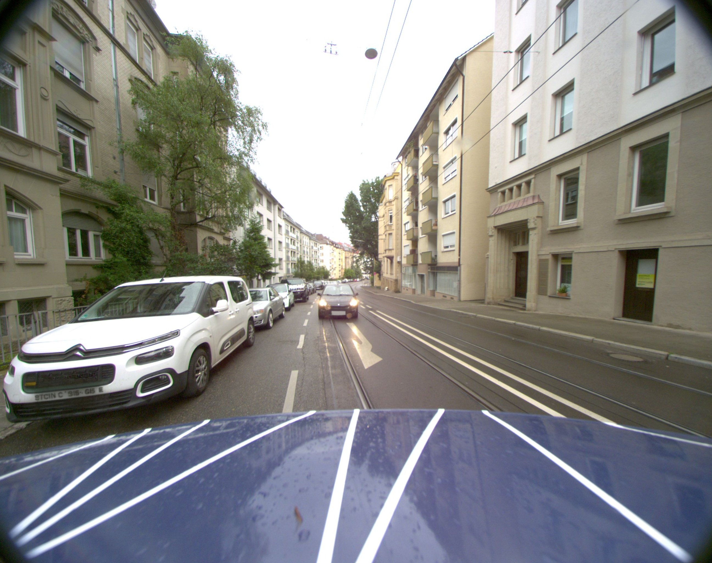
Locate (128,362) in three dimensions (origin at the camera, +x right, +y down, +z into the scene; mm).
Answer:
(-2509, 854, 2743)

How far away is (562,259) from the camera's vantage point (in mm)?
10152

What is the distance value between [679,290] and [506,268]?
22.3 ft

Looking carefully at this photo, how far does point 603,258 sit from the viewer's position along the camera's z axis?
8376 millimetres

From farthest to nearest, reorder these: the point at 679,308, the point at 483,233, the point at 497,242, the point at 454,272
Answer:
the point at 454,272
the point at 483,233
the point at 497,242
the point at 679,308

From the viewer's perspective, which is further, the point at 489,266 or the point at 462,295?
the point at 462,295

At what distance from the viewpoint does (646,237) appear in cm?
734

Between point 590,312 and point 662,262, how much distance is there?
2481 millimetres

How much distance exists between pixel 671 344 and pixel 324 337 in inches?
333

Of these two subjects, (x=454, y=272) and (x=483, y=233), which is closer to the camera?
(x=483, y=233)

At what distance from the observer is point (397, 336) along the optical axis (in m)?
7.50

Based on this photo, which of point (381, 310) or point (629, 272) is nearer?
point (629, 272)

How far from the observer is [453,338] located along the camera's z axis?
724cm

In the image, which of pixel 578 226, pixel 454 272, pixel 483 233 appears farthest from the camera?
pixel 454 272

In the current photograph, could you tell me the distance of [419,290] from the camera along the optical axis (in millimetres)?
25502

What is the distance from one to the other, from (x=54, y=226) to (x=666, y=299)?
17862 millimetres

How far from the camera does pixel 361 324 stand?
31.4 feet

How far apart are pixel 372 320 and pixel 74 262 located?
11.8 metres

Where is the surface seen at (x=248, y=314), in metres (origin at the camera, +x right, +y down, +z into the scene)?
(-2.76, 0.76, 6.31)

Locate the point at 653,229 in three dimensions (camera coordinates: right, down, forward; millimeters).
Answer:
(8516, -1582, 7190)

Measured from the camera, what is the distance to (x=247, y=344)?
19.9ft

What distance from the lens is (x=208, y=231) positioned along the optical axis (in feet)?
57.9

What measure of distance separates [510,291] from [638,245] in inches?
237
